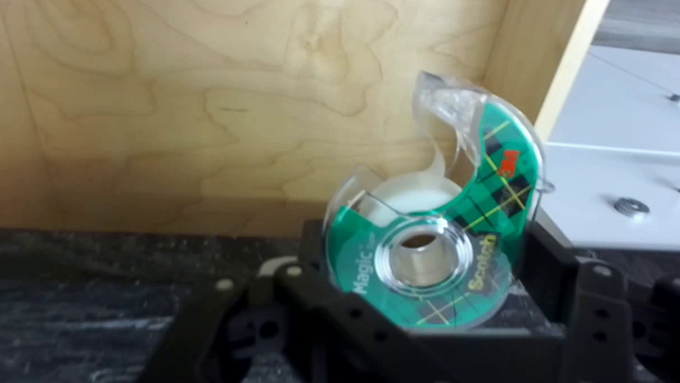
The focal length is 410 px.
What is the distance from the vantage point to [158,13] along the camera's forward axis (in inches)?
10.21

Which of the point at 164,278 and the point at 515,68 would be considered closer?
the point at 164,278

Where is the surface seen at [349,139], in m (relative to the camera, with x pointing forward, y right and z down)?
(0.322, 0.007, -0.041)

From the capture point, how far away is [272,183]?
337mm

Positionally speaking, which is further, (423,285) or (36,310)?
(36,310)

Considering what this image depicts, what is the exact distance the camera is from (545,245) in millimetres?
137

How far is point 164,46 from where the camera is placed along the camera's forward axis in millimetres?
270

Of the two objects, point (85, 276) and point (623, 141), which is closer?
point (85, 276)

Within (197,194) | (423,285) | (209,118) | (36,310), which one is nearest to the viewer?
(423,285)

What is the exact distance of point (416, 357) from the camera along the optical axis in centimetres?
7.7

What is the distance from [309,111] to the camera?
30.6 centimetres

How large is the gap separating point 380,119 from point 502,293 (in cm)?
19.0

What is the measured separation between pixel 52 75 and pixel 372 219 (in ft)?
0.837

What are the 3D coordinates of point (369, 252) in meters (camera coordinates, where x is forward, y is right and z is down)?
(0.146, 0.010, 0.022)

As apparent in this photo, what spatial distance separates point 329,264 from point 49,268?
6.55 inches

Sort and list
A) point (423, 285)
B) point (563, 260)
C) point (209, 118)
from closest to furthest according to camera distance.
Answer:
point (563, 260)
point (423, 285)
point (209, 118)

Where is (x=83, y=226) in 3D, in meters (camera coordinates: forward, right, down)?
(0.342, -0.213, 0.029)

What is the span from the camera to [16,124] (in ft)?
0.946

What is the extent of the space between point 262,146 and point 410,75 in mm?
122

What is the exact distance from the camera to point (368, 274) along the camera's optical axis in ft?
0.485

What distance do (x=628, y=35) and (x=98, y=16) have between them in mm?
1078

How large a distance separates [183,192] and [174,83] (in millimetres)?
90

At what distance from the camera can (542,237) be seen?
0.142 meters
